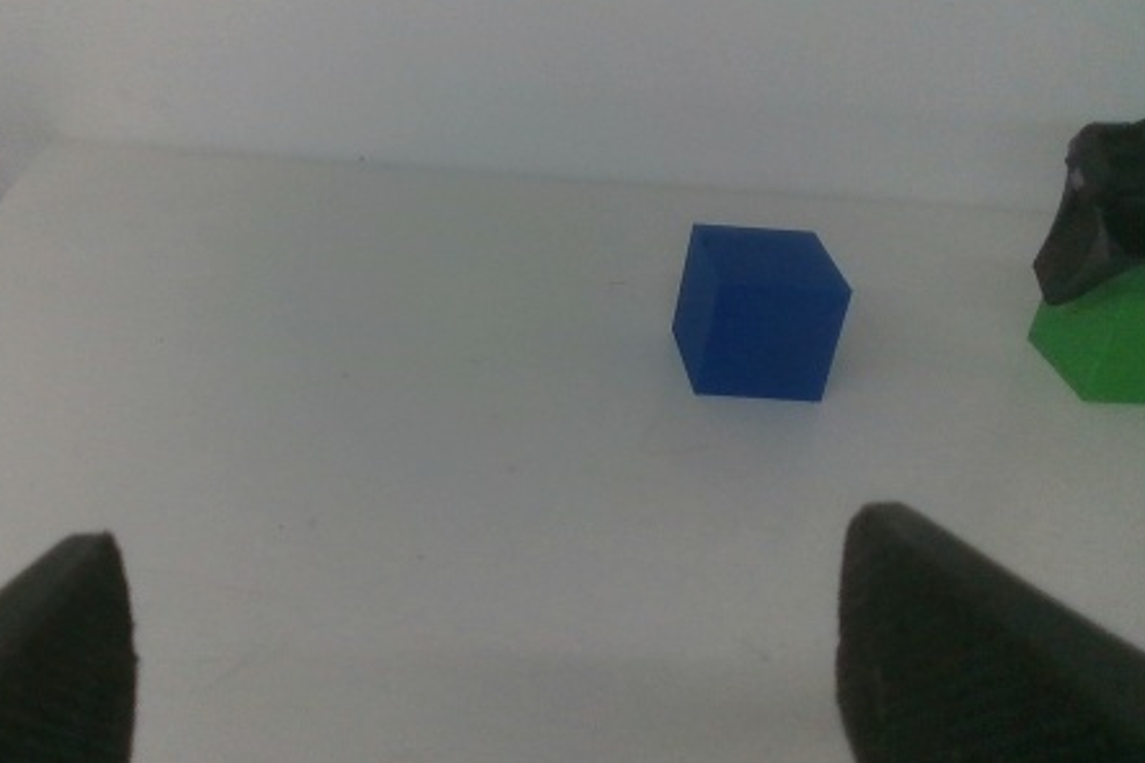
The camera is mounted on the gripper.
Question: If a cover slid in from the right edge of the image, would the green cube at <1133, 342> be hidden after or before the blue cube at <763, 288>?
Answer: Before

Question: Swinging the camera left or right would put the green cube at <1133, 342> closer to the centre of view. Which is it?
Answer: Right

